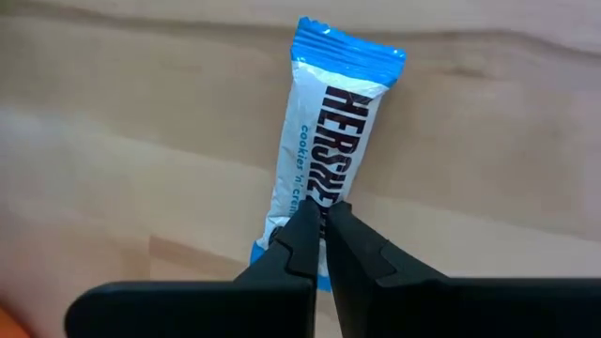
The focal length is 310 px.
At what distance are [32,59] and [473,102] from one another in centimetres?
17.7

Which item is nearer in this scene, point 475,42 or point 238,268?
point 475,42

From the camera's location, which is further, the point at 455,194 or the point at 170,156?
the point at 170,156

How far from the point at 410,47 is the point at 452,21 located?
13 millimetres

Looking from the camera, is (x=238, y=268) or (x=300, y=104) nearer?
(x=300, y=104)

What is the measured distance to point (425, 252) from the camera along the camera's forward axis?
4.29 inches

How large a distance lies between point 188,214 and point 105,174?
44 mm

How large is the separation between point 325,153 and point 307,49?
3.1 cm

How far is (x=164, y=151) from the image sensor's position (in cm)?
12.7

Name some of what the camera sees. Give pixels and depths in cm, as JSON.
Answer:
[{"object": "blue-and-white candy", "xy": [323, 141], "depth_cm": 9.5}]

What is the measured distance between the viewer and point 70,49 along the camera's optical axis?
12.6 cm

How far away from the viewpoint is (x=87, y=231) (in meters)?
0.150

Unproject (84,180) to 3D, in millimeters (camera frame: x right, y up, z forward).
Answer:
(-101, -6, 143)

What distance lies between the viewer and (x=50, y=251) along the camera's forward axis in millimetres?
161

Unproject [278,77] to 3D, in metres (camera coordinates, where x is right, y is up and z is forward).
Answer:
(-0.007, 0.032, 0.107)

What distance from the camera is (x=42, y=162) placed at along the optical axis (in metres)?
0.146

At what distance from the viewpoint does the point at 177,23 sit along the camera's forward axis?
0.112 metres

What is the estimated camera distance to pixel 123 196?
13.9 cm
